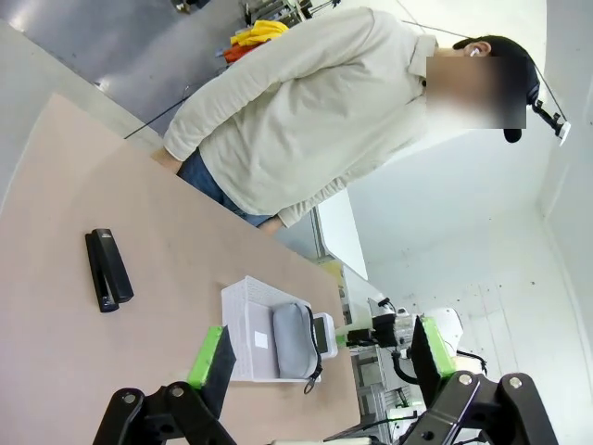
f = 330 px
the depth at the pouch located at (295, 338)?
2.6 feet
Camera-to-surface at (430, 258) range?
12.3 feet
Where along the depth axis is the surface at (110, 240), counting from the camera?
1.4 feet
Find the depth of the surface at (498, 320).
9.9 feet
